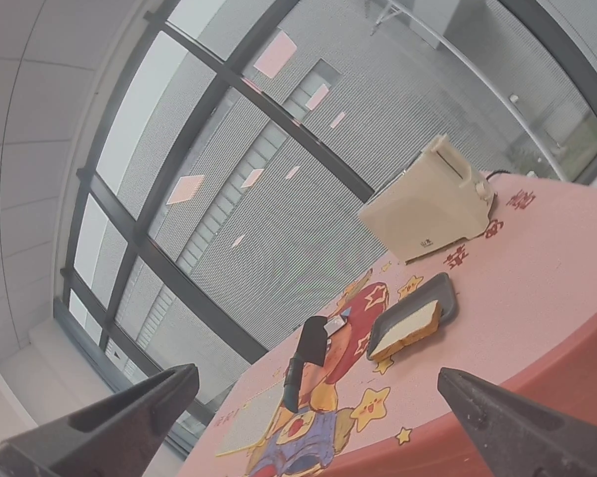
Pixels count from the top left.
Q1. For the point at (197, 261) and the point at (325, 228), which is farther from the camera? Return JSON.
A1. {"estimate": "point at (197, 261)"}

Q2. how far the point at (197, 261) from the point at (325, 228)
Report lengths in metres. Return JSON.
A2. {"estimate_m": 1.05}

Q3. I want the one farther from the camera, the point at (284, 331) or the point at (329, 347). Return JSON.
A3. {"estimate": "point at (284, 331)"}

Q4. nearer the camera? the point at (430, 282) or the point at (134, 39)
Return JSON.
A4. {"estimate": "point at (430, 282)"}

